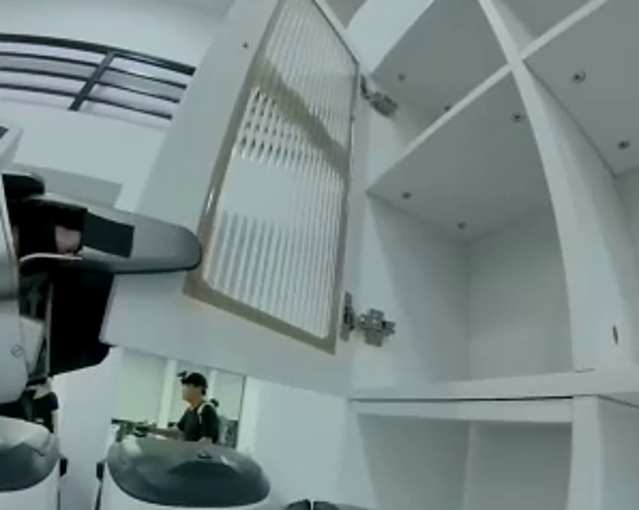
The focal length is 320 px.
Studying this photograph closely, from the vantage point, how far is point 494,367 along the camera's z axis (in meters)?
0.443

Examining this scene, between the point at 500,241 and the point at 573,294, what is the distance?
1.225 feet

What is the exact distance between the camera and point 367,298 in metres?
0.440

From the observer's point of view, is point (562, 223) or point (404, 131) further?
point (404, 131)

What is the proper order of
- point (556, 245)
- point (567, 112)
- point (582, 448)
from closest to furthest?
1. point (582, 448)
2. point (567, 112)
3. point (556, 245)

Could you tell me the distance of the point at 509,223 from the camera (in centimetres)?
51.9

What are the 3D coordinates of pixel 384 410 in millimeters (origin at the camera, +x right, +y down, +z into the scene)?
(72, 163, 314)

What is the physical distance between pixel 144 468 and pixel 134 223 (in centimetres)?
85.1

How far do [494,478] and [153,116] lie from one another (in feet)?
8.972

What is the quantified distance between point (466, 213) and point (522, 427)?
1.129ft

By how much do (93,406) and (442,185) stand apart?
1.671 m

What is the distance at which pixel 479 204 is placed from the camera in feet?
1.645

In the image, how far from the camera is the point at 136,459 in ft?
2.336

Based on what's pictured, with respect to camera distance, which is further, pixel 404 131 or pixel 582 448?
pixel 404 131

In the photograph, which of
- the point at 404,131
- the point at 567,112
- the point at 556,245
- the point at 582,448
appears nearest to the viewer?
the point at 582,448

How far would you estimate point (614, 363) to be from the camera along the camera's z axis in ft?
0.571

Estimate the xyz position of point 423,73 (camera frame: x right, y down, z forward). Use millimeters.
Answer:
(204, -375, 641)

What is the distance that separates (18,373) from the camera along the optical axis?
11.6 cm

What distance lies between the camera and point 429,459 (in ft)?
1.218

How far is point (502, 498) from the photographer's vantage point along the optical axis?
32.7 cm

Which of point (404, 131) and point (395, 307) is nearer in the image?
point (395, 307)

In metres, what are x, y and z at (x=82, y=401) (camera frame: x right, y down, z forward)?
(-1.143, 0.629, 1.220)

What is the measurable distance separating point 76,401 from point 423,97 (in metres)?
1.771
